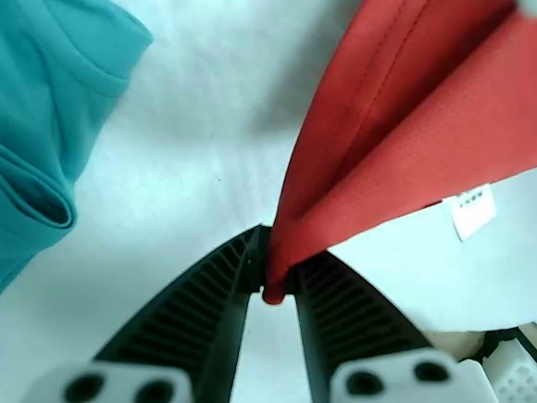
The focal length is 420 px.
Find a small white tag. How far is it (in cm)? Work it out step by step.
Pixel: (469, 211)
Edges: (452, 221), (494, 203)
Apparent size = √((494 - 452)² + (221 - 203)²) = 46 px
True size ≈ 2.0 cm
Distance from the camera = focal length × true size / apparent size = 420 × 2.0 / 46 = 18.3 cm
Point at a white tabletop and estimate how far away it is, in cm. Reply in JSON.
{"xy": [214, 124], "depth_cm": 16.0}
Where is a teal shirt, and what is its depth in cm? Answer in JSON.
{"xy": [46, 98], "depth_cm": 12.8}
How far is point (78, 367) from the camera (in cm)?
7.4
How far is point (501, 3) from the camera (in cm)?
13.1
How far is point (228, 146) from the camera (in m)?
0.17
